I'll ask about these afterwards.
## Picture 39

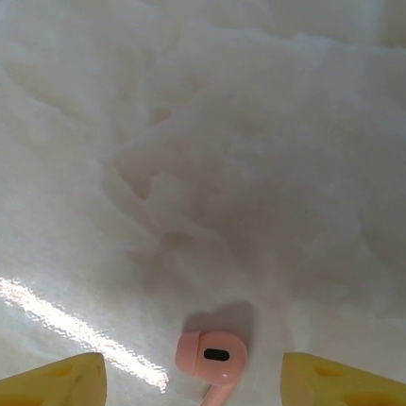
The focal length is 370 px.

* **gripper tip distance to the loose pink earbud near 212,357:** 0.5 inches.
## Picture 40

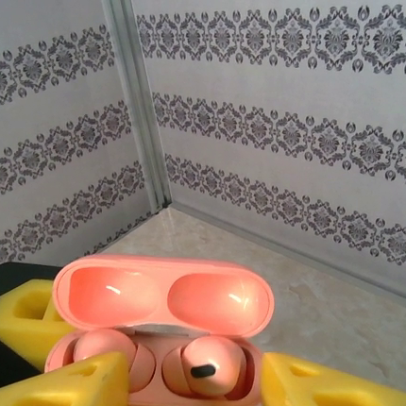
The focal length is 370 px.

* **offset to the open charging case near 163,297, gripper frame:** 0.3 inches to the left, 0.5 inches up, 0.6 inches forward.
